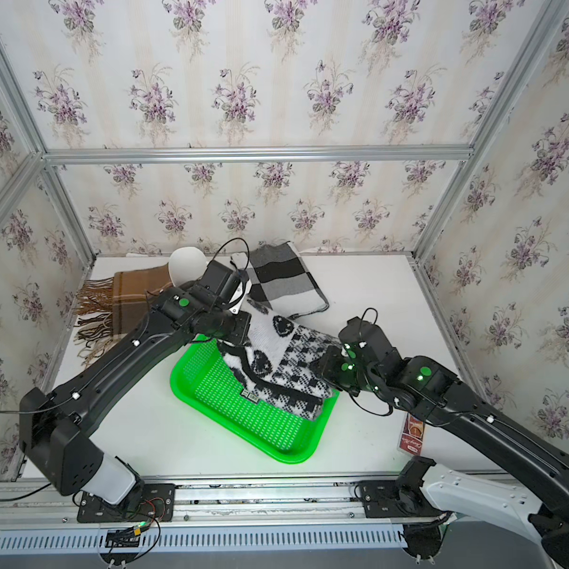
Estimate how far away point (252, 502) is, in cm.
76.2
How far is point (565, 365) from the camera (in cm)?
73.5
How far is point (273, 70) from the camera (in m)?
0.842
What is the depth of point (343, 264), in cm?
122.4
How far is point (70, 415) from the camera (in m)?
0.413
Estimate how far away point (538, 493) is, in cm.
43.0
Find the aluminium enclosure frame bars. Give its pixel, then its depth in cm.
(49, 157), 95.5 cm
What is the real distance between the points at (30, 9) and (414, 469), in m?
1.227
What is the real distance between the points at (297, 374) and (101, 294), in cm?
70.5
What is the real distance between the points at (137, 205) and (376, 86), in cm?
75.8
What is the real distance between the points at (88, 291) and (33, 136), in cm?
46.9
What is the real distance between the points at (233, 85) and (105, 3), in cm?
31.4
